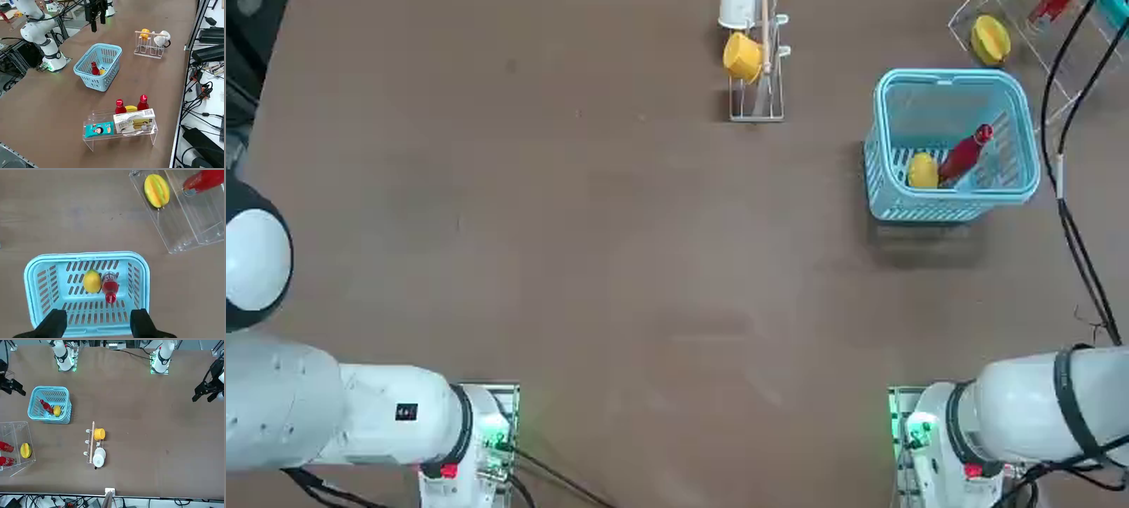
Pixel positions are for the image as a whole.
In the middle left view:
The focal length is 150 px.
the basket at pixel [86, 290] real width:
32.0 cm.
